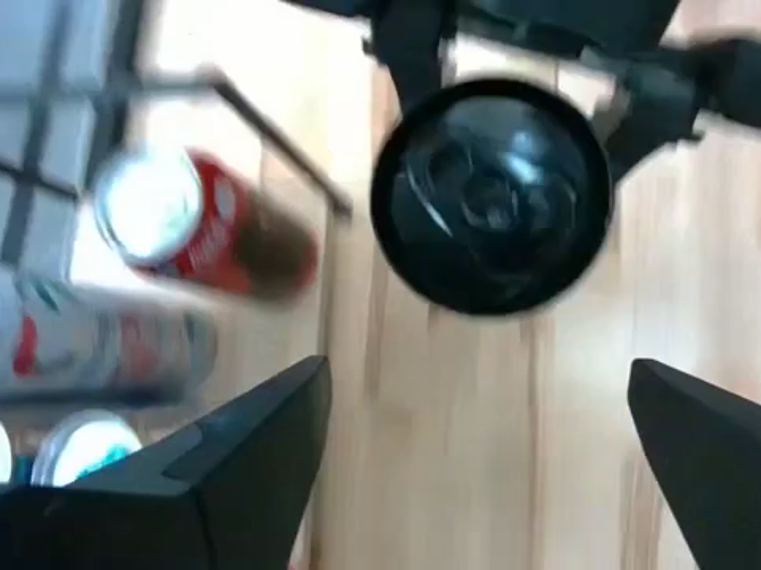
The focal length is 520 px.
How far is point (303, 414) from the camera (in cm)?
8.9
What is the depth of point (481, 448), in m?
0.346
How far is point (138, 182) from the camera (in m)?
0.229
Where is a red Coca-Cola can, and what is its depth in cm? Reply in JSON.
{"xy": [195, 228], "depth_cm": 22.3}
